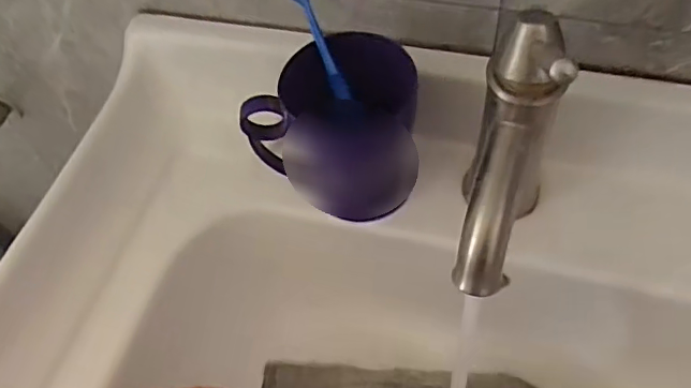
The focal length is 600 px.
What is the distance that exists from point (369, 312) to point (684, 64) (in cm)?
32.0

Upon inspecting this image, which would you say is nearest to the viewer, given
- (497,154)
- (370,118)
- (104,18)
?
(497,154)

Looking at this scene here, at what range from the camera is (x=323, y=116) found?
439 mm

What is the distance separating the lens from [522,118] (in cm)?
37.0

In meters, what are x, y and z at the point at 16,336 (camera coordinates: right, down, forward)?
(-0.231, 0.100, 0.424)

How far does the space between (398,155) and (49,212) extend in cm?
27.0

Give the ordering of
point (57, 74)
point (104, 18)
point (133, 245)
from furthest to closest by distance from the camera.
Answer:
point (57, 74)
point (104, 18)
point (133, 245)

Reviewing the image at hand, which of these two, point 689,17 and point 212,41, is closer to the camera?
point 689,17

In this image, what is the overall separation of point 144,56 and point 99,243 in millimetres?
164

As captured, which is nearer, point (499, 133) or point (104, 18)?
point (499, 133)

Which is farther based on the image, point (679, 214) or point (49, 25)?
point (49, 25)

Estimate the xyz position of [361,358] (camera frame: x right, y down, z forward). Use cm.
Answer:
(1.4, 14.9, 54.9)

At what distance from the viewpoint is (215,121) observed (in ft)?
1.71

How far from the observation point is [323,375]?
520 millimetres

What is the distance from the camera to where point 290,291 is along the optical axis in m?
0.53

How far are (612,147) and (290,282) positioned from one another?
0.937 ft

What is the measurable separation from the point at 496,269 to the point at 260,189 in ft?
0.79

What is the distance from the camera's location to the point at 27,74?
0.69 metres

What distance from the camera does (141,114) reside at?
1.688 feet

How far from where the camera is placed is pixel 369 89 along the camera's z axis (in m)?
0.43

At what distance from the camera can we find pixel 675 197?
0.45 meters

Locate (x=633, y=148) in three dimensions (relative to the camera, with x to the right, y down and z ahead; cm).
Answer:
(21.8, -3.5, 45.8)

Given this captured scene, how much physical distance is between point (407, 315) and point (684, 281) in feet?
0.75
